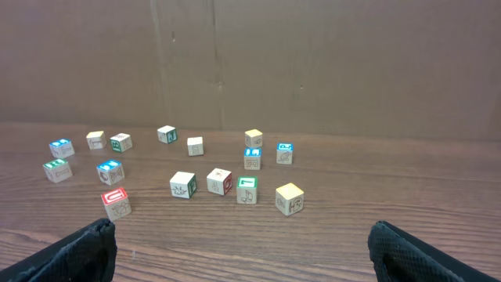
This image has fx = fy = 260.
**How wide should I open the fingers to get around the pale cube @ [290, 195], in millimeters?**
39

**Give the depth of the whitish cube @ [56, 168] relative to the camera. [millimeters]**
448

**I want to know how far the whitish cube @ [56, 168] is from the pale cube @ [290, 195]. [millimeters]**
410

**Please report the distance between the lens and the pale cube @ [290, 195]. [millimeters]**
358

